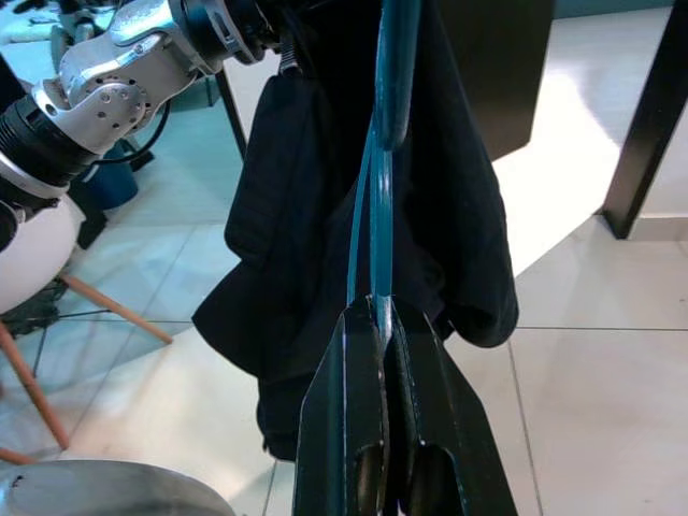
The z-distance from the camera to the spot at pixel (653, 181) is 1115 mm.
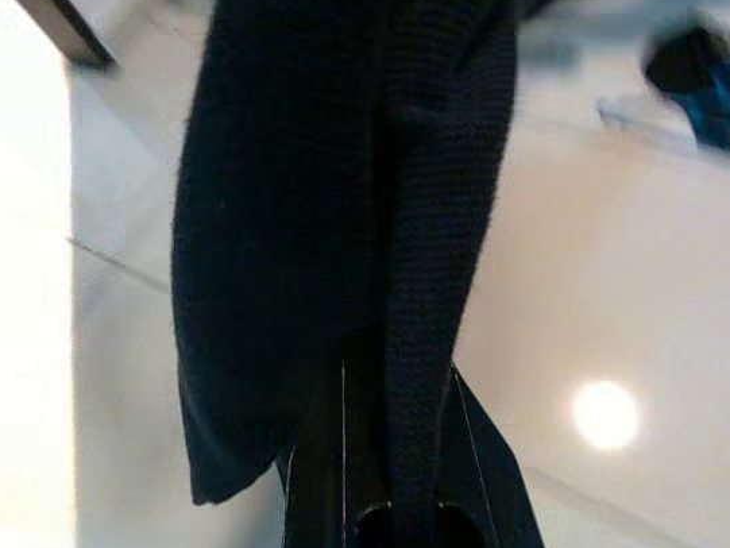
The z-distance from the camera to the spot at pixel (698, 58) is 914 mm.
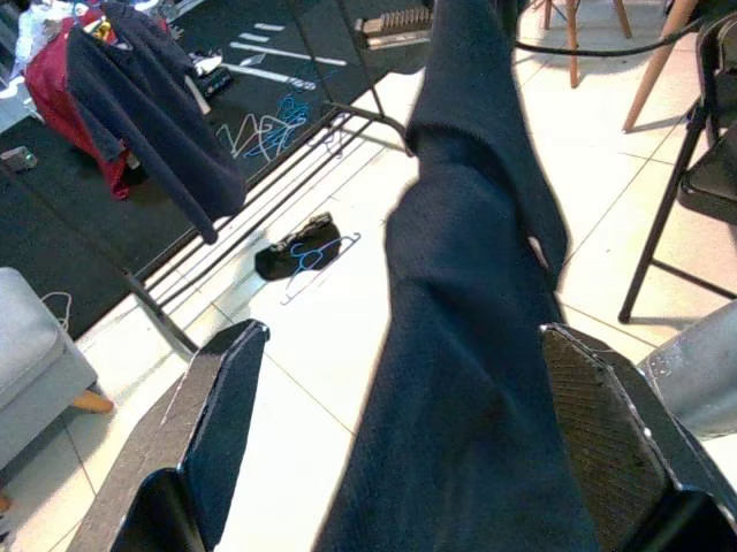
The z-distance from the camera to the spot at pixel (207, 228) is 1217 mm.
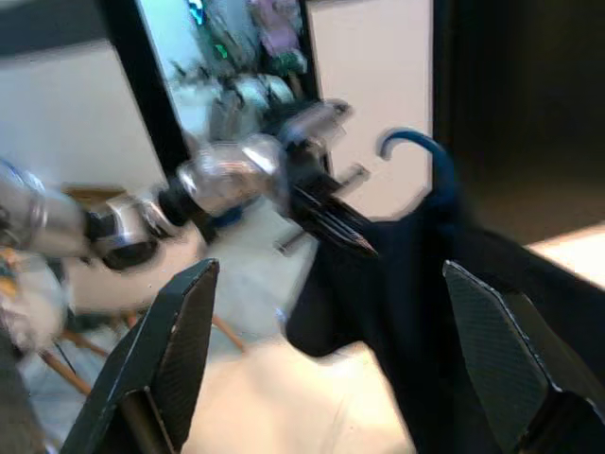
The z-distance from the camera to the spot at pixel (465, 288) is 96 mm.
